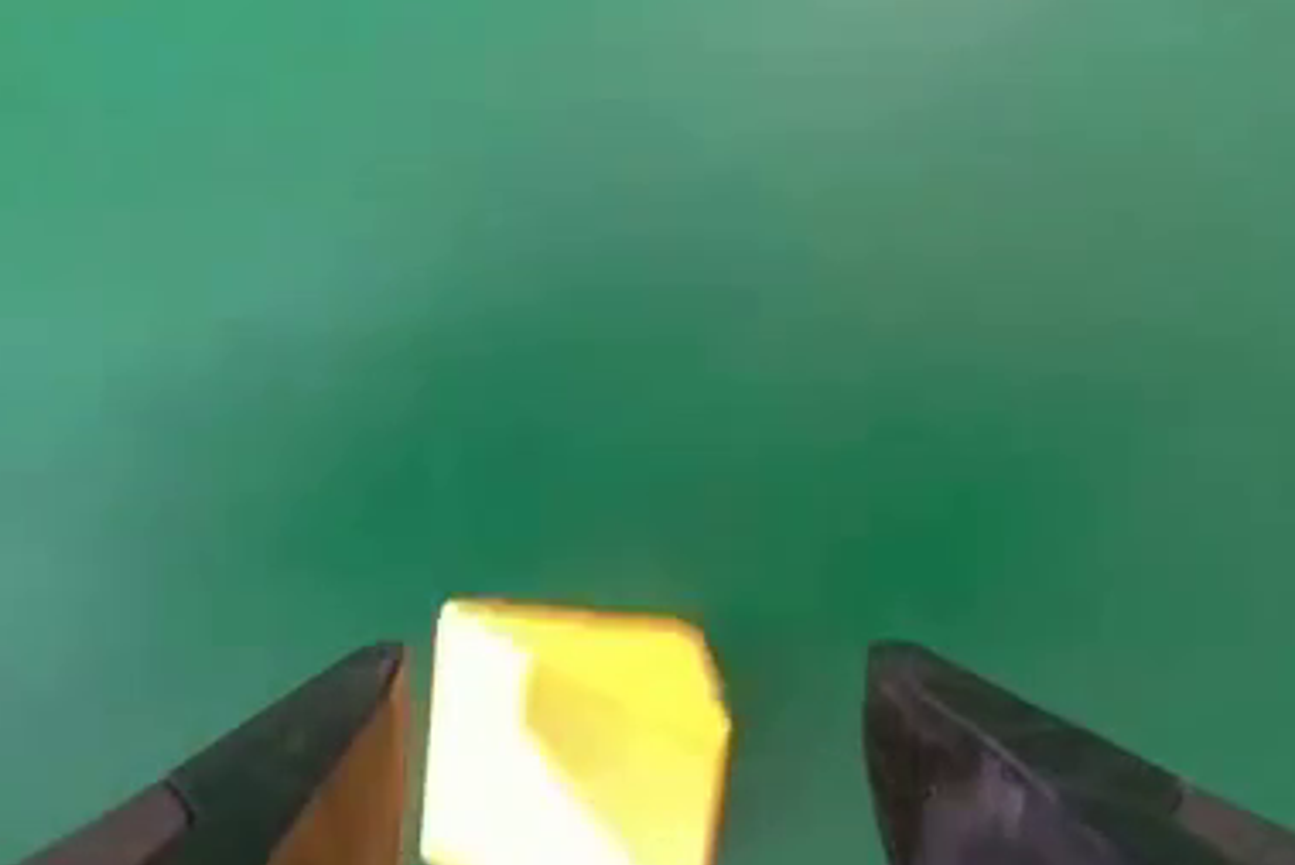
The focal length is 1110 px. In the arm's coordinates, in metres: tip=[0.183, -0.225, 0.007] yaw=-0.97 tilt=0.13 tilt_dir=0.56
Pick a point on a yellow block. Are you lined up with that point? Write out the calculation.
Yellow block: at (575, 794)
Spot straight below the gripper: (649, 698)
Offset right in the picture ~ -0.007 m
Offset up in the picture ~ -0.009 m
Picture right, in the arm's axes = (cos(yaw), sin(yaw)) = (cos(-0.97), sin(-0.97)) = (0.565, -0.825)
Picture up, in the arm's axes = (-sin(yaw), cos(yaw)) = (0.825, 0.565)
Move = offset right * picture right + offset up * picture up = -0.007 * (0.565, -0.825) + (-0.009) * (0.825, 0.565) = (-0.011, 0.001) m
New position = tip + move = (0.183, -0.225) + (-0.011, 0.001) = (0.172, -0.224) m
Distance to move = sqrt((-0.011)**2 + 0.001**2) = 0.011 m
Lined up (within 0.02 m)? 0.011 < 0.02, so yes
